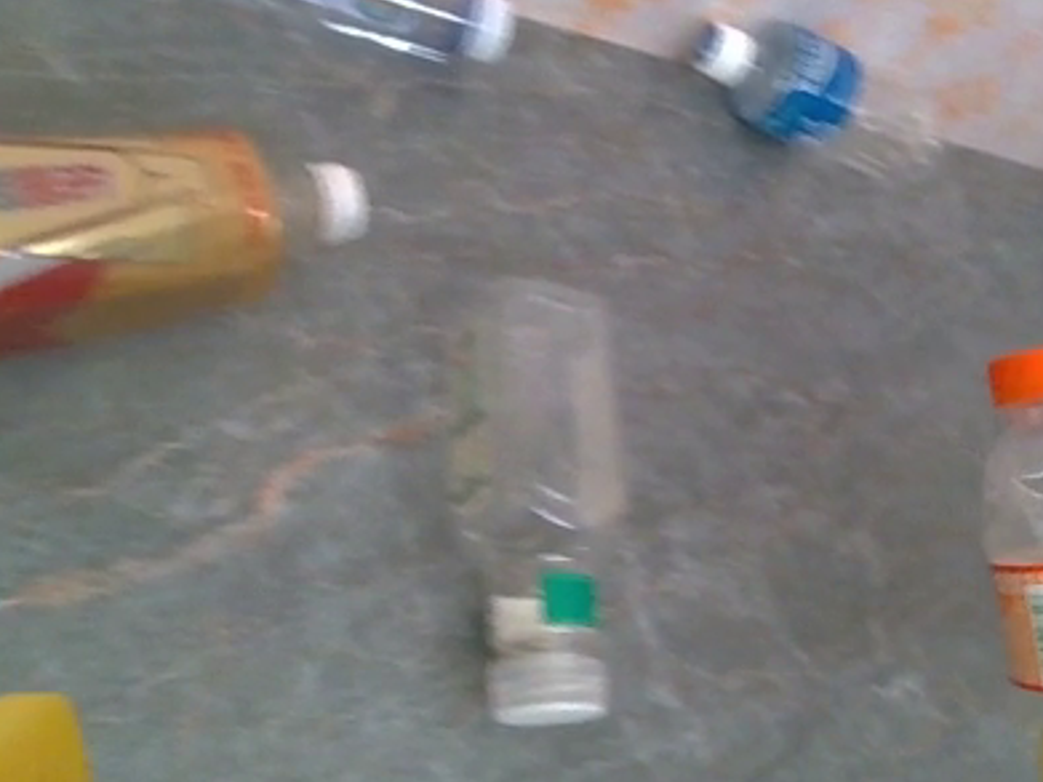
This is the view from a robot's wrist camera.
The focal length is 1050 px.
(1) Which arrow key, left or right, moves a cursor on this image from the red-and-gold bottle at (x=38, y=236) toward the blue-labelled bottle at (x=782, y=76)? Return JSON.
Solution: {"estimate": "right"}
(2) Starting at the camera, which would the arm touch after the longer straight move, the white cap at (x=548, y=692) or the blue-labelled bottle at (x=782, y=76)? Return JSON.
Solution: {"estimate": "the blue-labelled bottle"}
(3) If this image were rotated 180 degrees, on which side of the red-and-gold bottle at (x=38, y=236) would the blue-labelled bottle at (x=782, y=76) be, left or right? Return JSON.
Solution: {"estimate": "left"}
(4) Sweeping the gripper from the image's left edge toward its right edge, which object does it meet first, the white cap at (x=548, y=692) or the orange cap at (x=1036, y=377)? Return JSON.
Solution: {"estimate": "the white cap"}
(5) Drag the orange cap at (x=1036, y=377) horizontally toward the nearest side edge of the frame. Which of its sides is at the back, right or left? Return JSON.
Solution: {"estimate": "left"}
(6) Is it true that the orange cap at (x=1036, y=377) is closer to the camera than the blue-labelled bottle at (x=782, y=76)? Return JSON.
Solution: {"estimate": "yes"}
